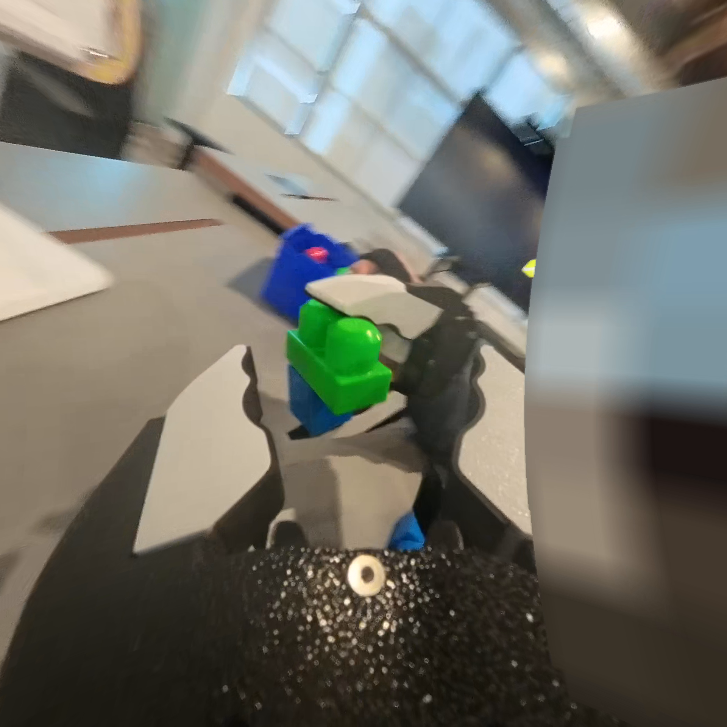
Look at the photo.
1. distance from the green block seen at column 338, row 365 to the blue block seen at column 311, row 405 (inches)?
1.9 in
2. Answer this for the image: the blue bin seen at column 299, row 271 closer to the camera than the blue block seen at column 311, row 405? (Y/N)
N
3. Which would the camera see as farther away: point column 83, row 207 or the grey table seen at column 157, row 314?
Point column 83, row 207
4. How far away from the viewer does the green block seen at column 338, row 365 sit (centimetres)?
14.0 cm
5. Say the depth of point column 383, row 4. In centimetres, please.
302.7 cm
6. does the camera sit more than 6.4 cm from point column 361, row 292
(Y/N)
Y
